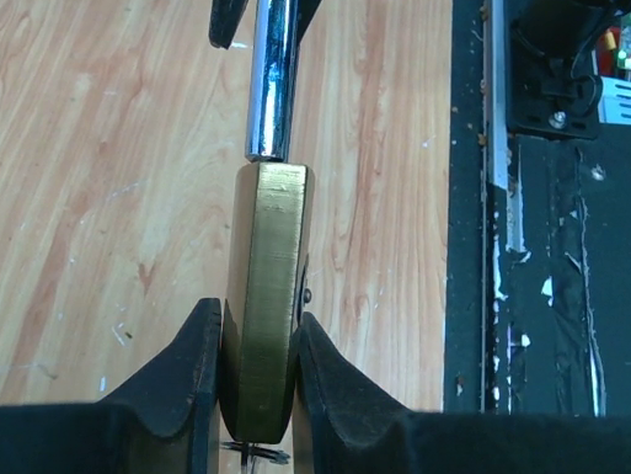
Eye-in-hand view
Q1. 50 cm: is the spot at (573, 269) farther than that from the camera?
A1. No

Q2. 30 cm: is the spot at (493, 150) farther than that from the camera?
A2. Yes

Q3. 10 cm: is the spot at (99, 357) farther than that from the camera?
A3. Yes

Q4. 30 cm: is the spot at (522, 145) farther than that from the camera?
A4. Yes

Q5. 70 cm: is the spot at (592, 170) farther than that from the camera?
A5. No

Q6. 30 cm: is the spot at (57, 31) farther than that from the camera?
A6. Yes

